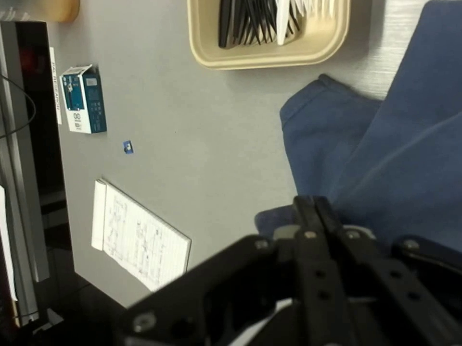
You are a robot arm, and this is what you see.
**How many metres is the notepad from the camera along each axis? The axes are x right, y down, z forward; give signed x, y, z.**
-0.153, 0.093, 0.531

